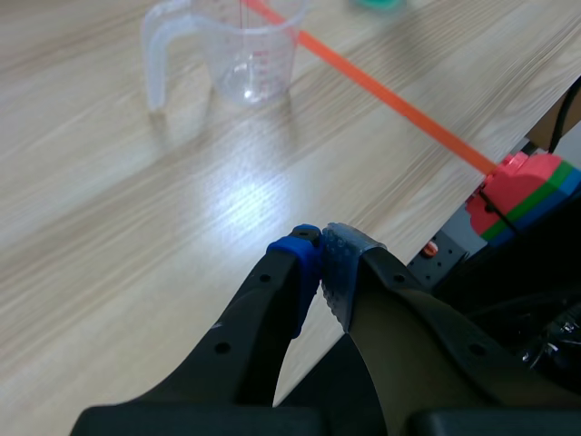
Input: How far do you reckon the multicoloured block at [526, 191] is from the spot at [93, 103]?
Output: They're about 0.38 m apart.
Input: The empty cup at [231, 50] — depth?
Output: Estimated at 0.27 m.
Input: Is it the spot at [504, 188] or the spot at [404, 335] that's closer to the camera?
Output: The spot at [404, 335] is closer to the camera.
